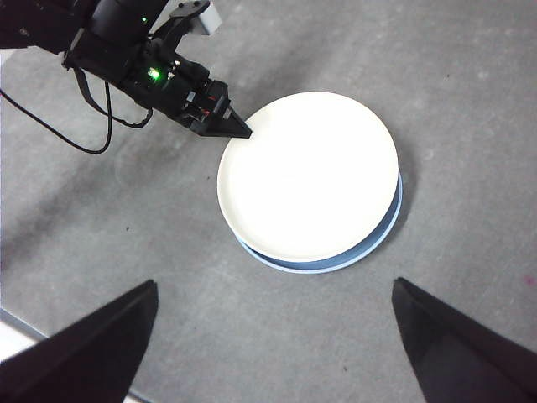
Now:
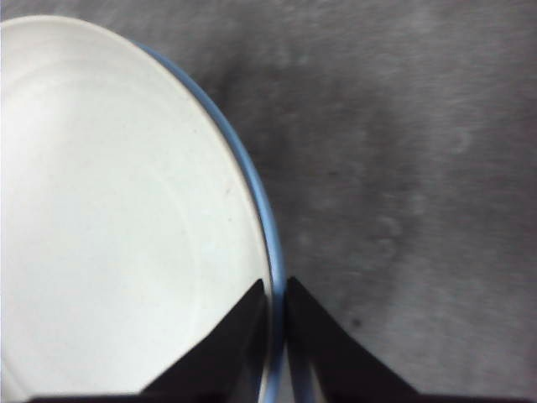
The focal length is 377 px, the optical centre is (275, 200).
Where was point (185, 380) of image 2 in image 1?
on the gripper
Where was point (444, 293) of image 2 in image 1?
[410, 215]
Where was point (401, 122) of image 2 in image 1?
[400, 143]
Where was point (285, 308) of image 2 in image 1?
on the gripper
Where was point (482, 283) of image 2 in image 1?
[429, 212]
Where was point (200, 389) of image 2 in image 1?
on the gripper
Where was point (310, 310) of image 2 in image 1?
on the gripper
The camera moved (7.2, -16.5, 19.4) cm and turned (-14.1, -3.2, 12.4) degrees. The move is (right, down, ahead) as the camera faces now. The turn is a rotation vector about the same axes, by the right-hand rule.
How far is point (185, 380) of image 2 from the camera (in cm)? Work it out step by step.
Match in image 1: it moves with the camera, so can't triangulate
Estimated depth ≈ 7.0 cm
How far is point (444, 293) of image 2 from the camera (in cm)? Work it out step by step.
Match in image 1: (410, 215)
Lens distortion: small
Corrected for the turn = (410, 215) rotated by (14.1, 3.2, -12.4) degrees = (429, 87)
Shift in y = 87 − 293 = -206 px
Pixels from centre = 87 − 200 = -113 px
Depth = (focal length × move down − pixels from centre × move ahead) / shift = (377 × (-16.5) − (-113) × 19.4) / (-206) = (-6220.5 − (-2192.2)) / (-206) = -4028.3 / (-206) = 19.6 cm
